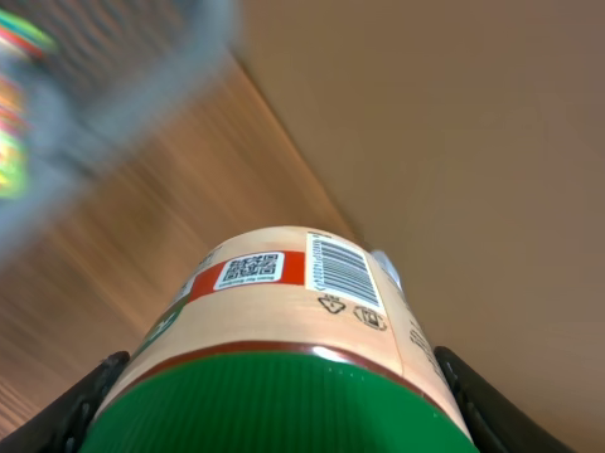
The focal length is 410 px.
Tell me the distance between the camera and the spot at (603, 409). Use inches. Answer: 27.8 in
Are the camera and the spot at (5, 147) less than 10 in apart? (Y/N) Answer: N
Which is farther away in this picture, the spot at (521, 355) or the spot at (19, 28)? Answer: the spot at (521, 355)
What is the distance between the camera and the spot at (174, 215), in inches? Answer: 20.9 in
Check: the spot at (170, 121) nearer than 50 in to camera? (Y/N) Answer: Y
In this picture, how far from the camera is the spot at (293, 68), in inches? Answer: 23.7 in
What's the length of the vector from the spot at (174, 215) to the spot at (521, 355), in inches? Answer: 25.0 in
